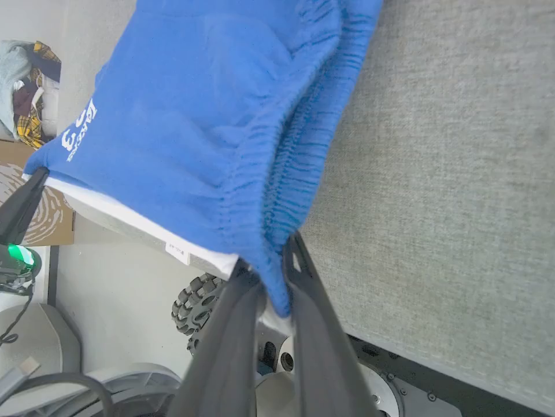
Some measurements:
how far past point column 458, row 102 is point column 149, row 145, depth-wise
I need it in inches. 3.0 inches
Farther one, point column 10, row 45 or point column 341, row 193? Point column 10, row 45
Of the two, point column 29, row 144 and the garment located at column 217, row 116, which one is farther back? Point column 29, row 144
